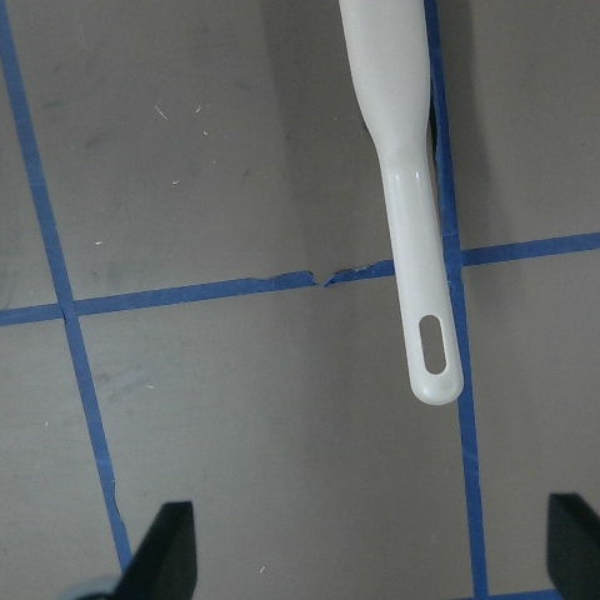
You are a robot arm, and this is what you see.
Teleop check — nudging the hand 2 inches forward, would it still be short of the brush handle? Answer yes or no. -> Yes.
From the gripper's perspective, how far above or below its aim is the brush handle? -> Up by 6.7 inches.
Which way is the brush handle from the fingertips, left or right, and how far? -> Right by 0.6 inches.
